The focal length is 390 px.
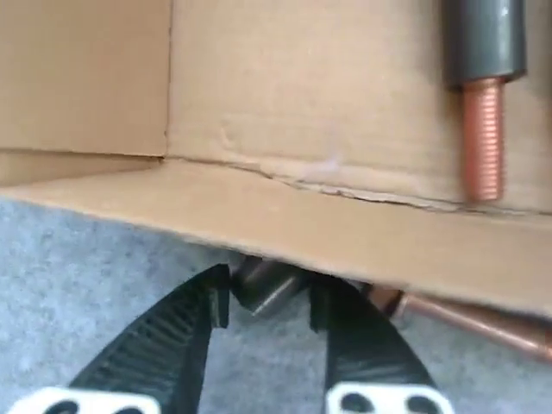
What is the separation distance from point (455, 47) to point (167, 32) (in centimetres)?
8.6

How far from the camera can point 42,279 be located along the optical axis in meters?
0.156

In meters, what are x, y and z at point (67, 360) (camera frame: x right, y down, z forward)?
(-0.081, 0.063, 0.156)

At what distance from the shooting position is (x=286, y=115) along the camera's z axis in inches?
4.82

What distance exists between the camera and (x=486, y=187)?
10.1 centimetres

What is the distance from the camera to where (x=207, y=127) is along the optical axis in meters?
0.131

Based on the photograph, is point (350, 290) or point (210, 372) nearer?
point (350, 290)

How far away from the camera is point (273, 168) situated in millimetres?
125

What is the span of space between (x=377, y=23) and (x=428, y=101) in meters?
0.026

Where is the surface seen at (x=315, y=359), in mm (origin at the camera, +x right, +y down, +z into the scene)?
(14, 51, 127)

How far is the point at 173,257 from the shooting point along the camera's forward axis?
5.40 inches

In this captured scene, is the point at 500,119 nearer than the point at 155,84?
Yes

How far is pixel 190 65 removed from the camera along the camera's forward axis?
5.12 inches

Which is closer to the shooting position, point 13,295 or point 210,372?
point 210,372

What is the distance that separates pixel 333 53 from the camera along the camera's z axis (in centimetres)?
11.6

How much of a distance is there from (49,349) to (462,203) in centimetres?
16.2

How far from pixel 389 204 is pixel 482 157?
0.086 ft

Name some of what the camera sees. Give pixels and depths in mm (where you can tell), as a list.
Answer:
- sleeved bolt [259, 283]: 113 mm
- box [345, 226]
